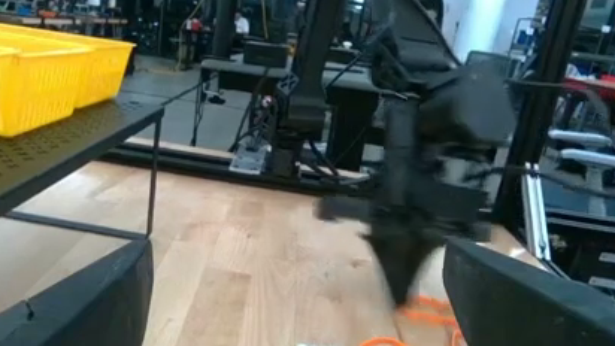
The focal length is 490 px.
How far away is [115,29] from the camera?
4.39m

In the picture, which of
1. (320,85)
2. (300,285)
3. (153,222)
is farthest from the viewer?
(320,85)

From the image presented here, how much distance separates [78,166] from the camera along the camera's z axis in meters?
0.30

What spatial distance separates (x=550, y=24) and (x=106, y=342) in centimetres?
78.5

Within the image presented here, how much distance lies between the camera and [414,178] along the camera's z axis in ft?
1.46

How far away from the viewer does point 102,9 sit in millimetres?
4321

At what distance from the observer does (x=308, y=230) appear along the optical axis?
0.64 m

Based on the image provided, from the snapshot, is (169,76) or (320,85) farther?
(169,76)

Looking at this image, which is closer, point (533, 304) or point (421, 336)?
point (533, 304)

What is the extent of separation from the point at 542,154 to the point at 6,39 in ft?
2.40

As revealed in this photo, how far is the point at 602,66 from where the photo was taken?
175.89 inches

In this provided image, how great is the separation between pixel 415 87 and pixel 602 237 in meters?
0.52

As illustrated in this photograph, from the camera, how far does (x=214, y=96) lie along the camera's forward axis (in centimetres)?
126.7

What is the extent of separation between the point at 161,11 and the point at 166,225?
4.30 meters

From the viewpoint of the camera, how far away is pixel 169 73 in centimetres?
434.6

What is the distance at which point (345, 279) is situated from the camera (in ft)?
1.74

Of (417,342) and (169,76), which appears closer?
(417,342)

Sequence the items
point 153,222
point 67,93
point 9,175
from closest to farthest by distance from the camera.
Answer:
point 9,175
point 67,93
point 153,222

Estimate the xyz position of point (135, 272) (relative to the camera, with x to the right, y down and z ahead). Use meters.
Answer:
(-0.033, 0.019, 0.089)

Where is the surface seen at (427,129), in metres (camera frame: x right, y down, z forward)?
(0.106, -0.040, 0.447)

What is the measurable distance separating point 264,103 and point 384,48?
0.32 m

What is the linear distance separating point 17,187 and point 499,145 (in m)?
0.37

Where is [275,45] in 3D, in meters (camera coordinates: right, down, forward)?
(-0.082, -0.315, 1.191)
